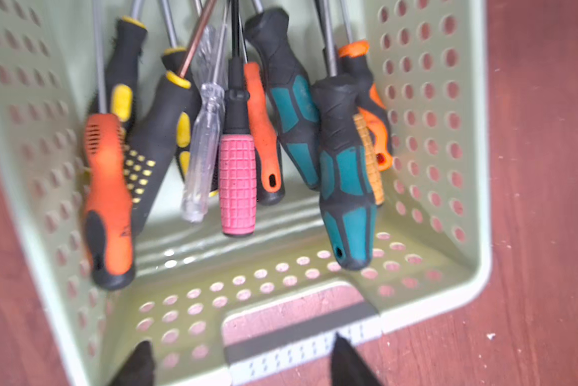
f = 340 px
[INFO] the orange-and-black screwdriver at column 107, row 182 offset left or right of the jaws (centimetres): left by 7.2
[INFO] the orange-and-black screwdriver at column 107, row 182 forward separation from the jaw tips along the tool axis (centimetres): 8.8
